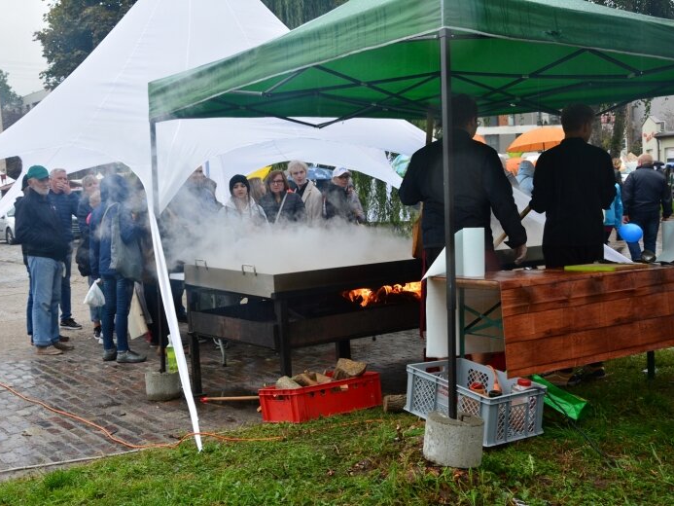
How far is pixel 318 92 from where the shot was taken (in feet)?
21.3

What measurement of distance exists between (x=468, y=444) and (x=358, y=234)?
399cm

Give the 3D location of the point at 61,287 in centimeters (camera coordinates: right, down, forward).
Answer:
(-371, 47, 972)

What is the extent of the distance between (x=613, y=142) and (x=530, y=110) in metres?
23.7

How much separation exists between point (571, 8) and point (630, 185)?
9.59 m

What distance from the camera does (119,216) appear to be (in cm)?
774

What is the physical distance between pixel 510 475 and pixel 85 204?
751 cm

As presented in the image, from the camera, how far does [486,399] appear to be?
4092mm

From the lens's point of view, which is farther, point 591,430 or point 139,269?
point 139,269

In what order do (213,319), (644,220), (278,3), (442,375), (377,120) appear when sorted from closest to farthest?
(442,375), (213,319), (377,120), (644,220), (278,3)

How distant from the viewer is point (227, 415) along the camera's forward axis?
5.87m

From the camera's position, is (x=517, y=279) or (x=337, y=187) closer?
(x=517, y=279)

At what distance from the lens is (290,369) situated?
18.9ft

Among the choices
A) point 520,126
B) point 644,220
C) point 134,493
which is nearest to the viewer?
point 134,493

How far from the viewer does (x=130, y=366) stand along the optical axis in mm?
7766

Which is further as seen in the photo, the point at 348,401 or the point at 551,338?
the point at 348,401

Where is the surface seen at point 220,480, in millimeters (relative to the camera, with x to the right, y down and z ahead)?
(-653, 1270, 4049)

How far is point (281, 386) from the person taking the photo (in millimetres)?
5346

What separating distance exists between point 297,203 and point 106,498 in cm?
594

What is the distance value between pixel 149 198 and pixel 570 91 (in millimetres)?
4059

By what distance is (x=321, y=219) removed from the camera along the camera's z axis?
8982 millimetres

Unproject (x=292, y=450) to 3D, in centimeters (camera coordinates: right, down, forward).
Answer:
(-27, 121, 445)

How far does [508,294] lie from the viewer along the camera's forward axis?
3971mm
